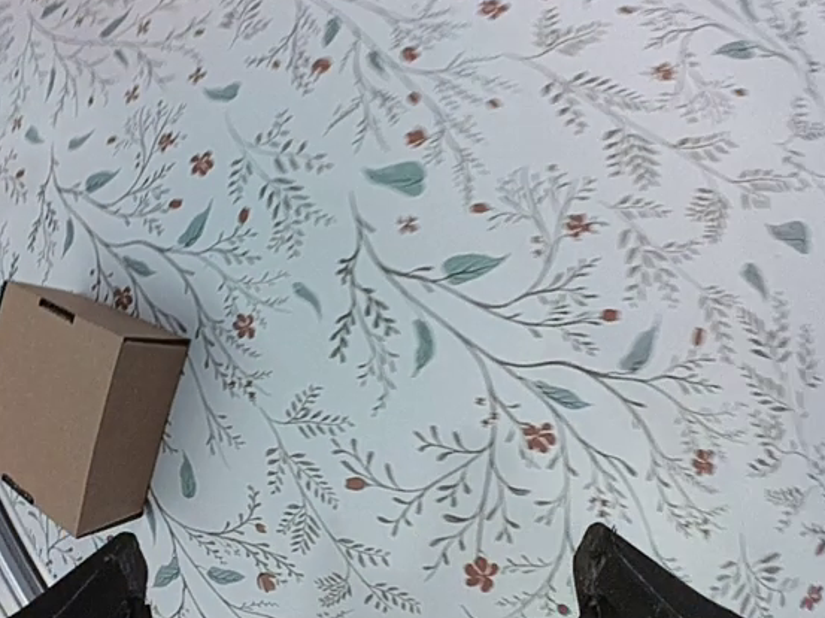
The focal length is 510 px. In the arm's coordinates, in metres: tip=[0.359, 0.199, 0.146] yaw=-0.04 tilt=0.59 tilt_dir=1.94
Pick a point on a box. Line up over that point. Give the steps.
Box: pixel (81, 376)
Spot straight below the gripper: (440, 441)
Offset right in the image: about -0.163 m
Offset up in the image: about 0.032 m
Image right, in the arm's axes = (cos(yaw), sin(yaw)) = (cos(-0.04), sin(-0.04)) = (0.999, -0.040)
Image up, in the arm's axes = (-sin(yaw), cos(yaw)) = (0.040, 0.999)
Move = offset right * image right + offset up * image up = -0.163 * (0.999, -0.040) + 0.032 * (0.040, 0.999) = (-0.162, 0.038) m
Goal = tip + move = (0.359, 0.199) + (-0.162, 0.038) = (0.197, 0.237) m
Length of the move = sqrt((-0.162)^2 + 0.038^2) = 0.166 m
Lined up already (within 0.02 m)? 0.166 >= 0.02, so no
